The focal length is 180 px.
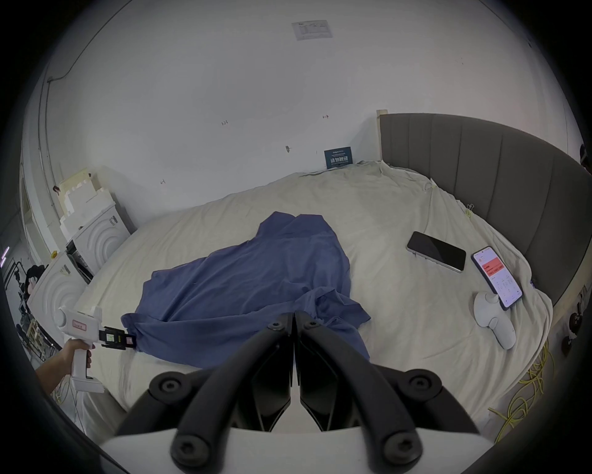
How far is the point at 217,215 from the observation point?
80.4 centimetres

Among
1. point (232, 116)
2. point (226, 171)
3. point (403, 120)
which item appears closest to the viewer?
point (403, 120)

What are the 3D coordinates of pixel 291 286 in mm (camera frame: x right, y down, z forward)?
(-10, 99, 348)

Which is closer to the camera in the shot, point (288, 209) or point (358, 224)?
point (358, 224)

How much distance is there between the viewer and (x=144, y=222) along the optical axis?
1233 millimetres

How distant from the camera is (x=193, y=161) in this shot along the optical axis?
1.002m

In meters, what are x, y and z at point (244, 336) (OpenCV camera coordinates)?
(-0.094, 0.180, 0.278)

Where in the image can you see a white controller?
(494, 320)

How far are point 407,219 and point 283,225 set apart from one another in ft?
1.179

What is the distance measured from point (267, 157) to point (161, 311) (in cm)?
99.6

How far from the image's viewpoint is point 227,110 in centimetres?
83.9

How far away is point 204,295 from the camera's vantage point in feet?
1.252

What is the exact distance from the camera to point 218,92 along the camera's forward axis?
0.764 m

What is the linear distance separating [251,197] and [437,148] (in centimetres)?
88.3

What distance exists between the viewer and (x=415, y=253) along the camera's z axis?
0.341 meters

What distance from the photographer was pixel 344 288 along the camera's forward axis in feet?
1.049

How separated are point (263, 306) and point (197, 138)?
1146 mm

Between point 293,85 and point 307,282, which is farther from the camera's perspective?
point 293,85

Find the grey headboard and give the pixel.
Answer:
(500, 179)
